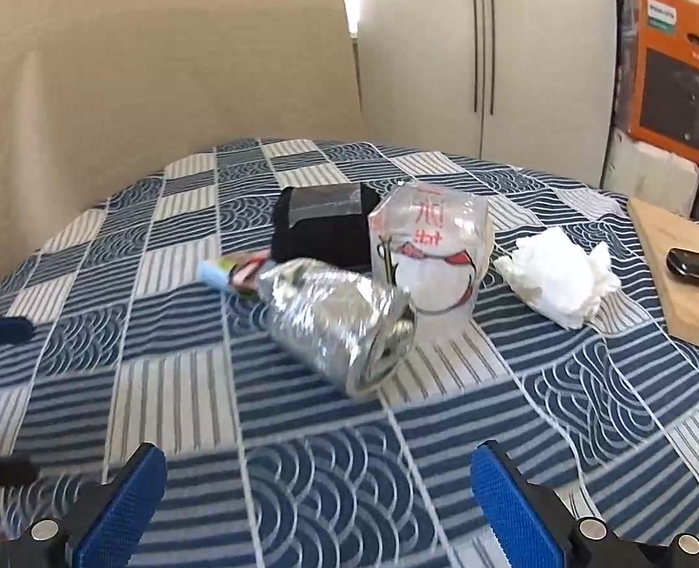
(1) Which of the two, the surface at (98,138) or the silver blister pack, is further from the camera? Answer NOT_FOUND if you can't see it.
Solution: NOT_FOUND
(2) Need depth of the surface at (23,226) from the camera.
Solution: 0.366 m
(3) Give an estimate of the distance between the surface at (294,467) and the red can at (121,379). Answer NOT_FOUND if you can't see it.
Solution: NOT_FOUND
